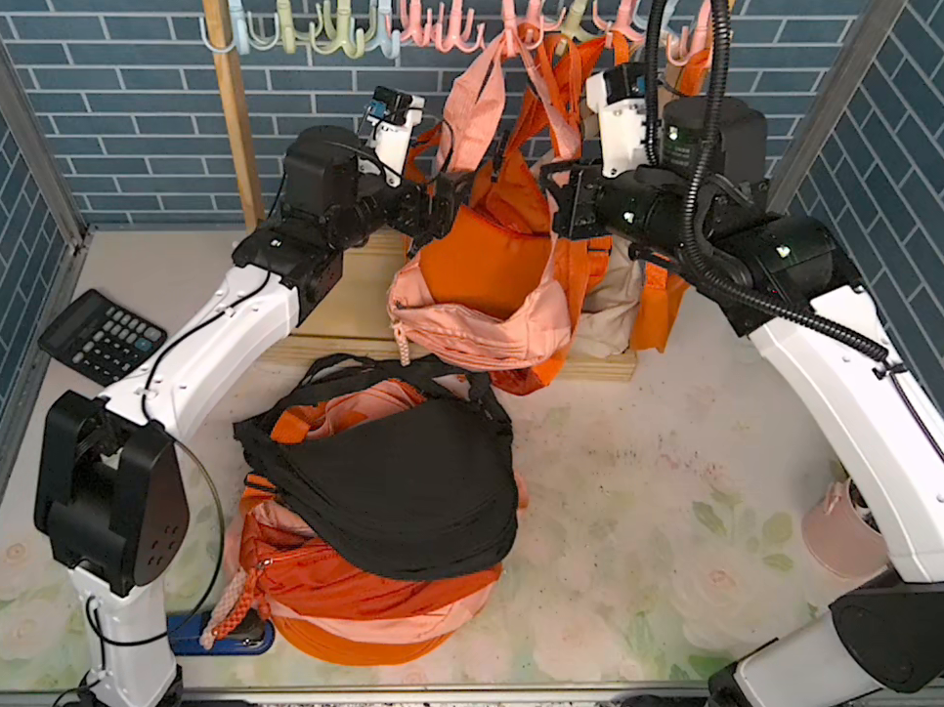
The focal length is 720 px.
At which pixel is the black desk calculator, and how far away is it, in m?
(94, 337), 1.057 m
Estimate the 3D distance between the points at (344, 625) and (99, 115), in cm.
80.8
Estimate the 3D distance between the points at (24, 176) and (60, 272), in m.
0.179
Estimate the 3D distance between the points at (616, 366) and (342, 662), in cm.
52.4
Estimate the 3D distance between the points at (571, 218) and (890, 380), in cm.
25.7
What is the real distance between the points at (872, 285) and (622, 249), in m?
0.372
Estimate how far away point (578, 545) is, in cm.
89.1
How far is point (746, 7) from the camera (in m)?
0.970
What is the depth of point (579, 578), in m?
0.866
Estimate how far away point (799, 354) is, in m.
0.472
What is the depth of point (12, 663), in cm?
80.8
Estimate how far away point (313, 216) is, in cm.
64.4
